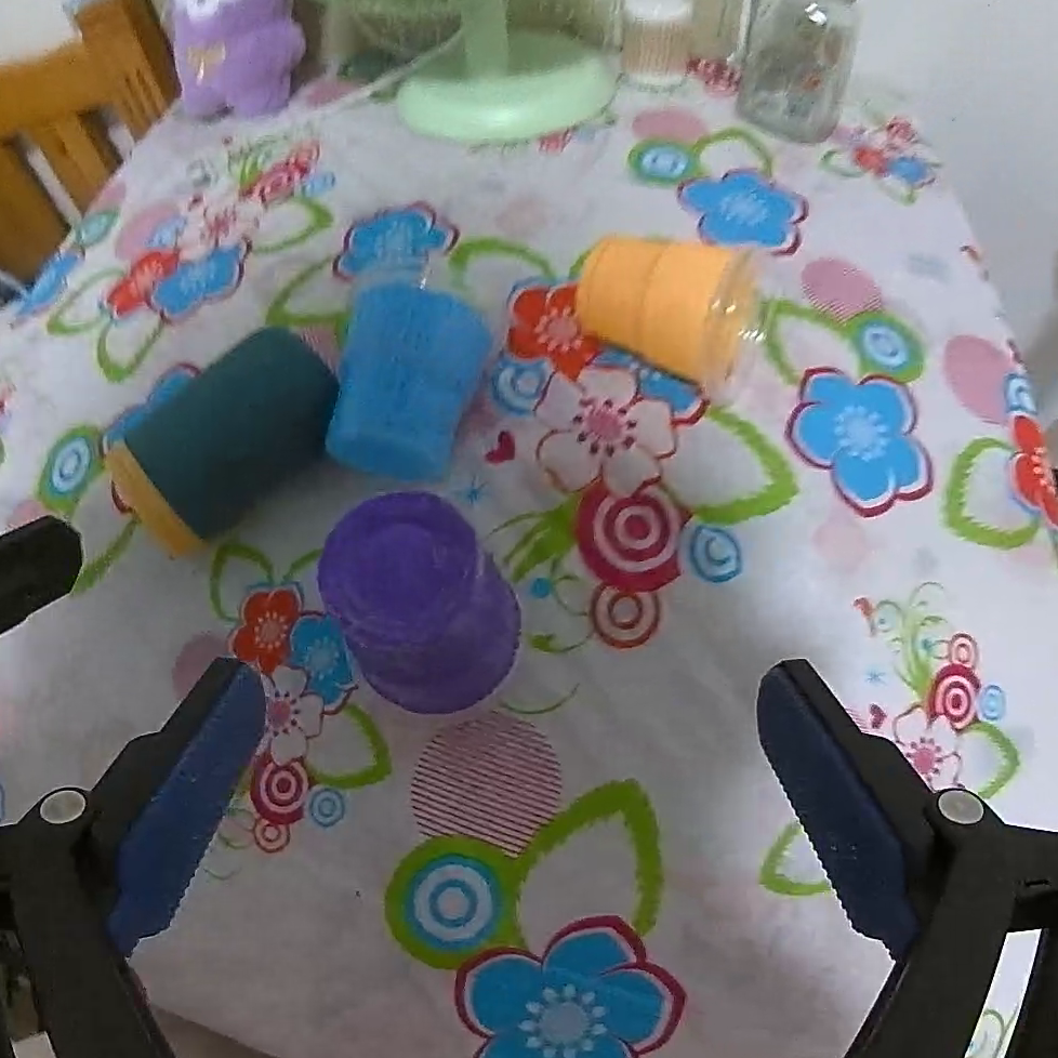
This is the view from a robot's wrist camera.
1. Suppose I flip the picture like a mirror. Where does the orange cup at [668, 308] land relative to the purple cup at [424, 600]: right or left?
left
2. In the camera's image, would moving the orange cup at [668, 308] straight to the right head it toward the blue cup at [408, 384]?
no
